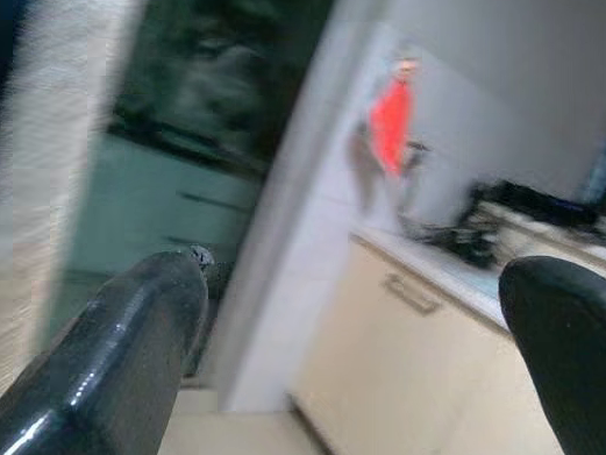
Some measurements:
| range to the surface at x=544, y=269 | 9 cm. |
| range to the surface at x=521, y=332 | 9 cm. |
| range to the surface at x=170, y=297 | 8 cm. |
